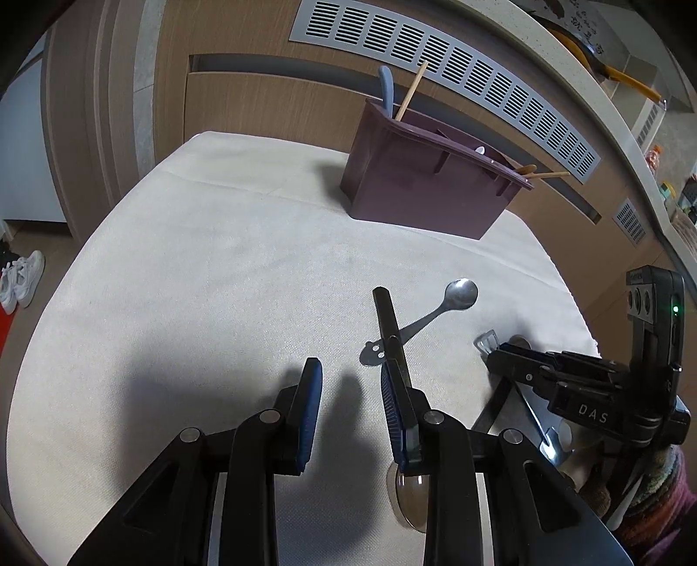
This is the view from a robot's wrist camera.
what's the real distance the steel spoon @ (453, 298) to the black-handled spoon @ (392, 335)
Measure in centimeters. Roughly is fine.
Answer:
Approx. 8 centimetres.
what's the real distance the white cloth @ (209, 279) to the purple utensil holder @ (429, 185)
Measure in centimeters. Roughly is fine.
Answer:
Approx. 20 centimetres.
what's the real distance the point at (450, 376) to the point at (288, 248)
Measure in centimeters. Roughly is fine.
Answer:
Approx. 15 centimetres.
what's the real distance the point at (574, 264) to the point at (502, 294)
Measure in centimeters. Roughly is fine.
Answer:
Approx. 56 centimetres.
